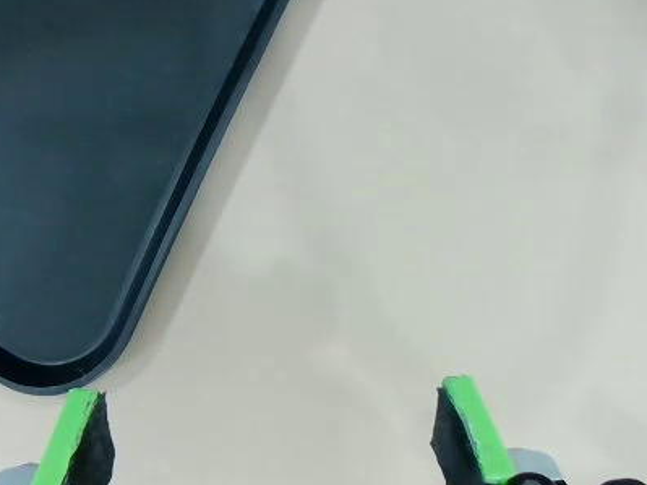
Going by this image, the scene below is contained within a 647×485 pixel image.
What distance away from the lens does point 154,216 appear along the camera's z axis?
0.28 meters

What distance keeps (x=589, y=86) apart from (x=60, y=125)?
27.8 centimetres

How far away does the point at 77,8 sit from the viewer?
284 millimetres

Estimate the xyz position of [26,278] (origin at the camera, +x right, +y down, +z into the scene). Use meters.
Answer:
(-0.155, 0.019, 0.280)

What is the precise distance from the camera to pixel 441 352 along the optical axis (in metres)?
0.28

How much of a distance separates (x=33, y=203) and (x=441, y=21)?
9.14 inches

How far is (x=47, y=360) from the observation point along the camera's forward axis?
0.28 metres

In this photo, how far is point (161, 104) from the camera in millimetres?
281

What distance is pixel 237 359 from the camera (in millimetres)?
280

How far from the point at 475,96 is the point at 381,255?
9.2 centimetres

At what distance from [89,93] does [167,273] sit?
0.10 meters

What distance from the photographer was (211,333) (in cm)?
28.1

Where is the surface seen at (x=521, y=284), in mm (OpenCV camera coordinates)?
(98, 21, 278)

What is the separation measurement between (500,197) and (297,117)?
0.11 m

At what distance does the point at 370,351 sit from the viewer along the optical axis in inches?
10.99

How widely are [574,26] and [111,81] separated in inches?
9.72

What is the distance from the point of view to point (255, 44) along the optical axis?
274mm

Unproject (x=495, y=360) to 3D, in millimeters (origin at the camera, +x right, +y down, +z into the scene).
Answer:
(85, 58, 278)
